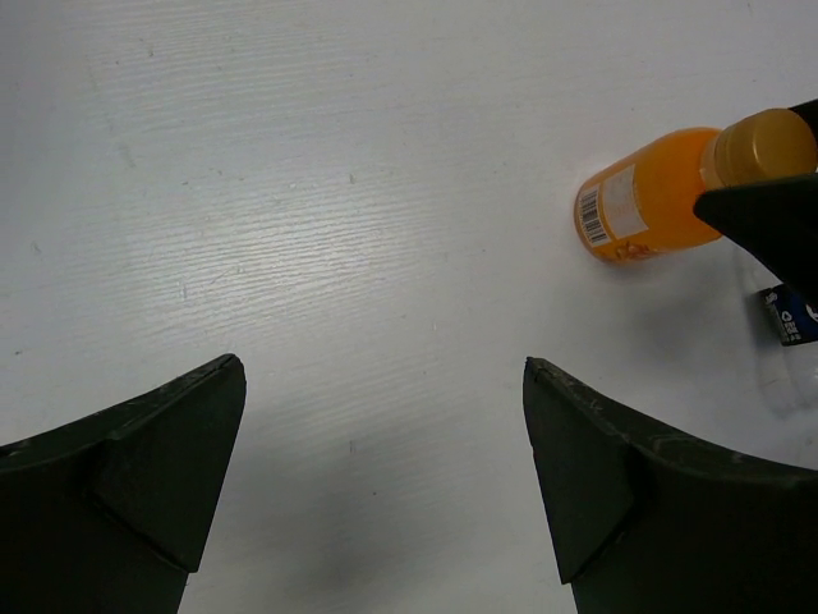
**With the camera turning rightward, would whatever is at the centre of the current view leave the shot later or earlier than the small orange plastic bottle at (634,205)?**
Earlier

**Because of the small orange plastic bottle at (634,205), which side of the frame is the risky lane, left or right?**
Right

